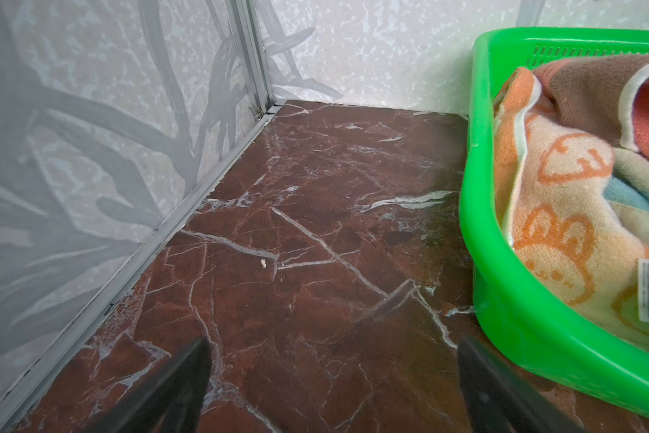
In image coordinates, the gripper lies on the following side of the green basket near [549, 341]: left.
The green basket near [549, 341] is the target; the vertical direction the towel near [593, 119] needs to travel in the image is down.
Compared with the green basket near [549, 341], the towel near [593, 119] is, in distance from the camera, farther.
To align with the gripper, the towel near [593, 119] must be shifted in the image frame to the left.
